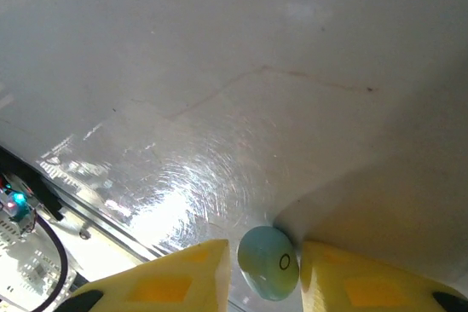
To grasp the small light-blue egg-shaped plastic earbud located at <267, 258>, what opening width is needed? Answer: ~1.5 centimeters
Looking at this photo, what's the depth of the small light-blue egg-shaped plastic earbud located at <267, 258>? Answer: ~8.6 centimeters
